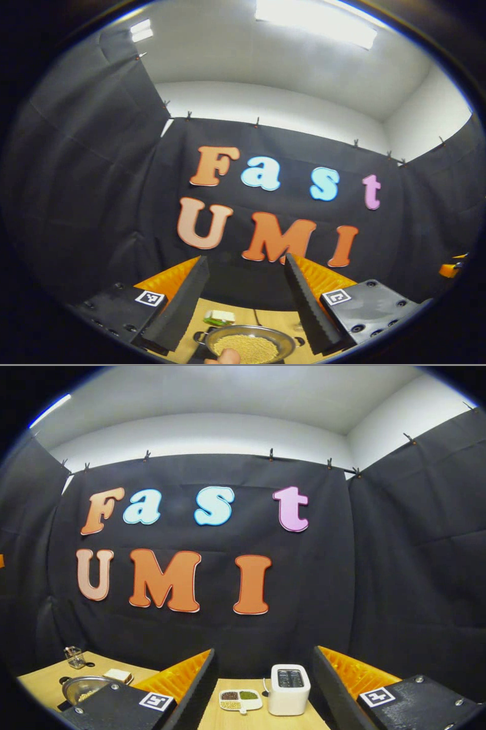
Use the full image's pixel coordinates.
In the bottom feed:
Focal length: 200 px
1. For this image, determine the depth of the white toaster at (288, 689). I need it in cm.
39.8 centimetres.
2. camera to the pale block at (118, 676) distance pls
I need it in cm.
49.3 centimetres.
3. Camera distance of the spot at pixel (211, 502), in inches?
35.5 inches.
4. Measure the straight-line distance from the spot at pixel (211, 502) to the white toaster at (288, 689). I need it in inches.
35.5 inches.
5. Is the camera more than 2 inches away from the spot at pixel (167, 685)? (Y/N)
Y.
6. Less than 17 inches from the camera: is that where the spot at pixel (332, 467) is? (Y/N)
N.
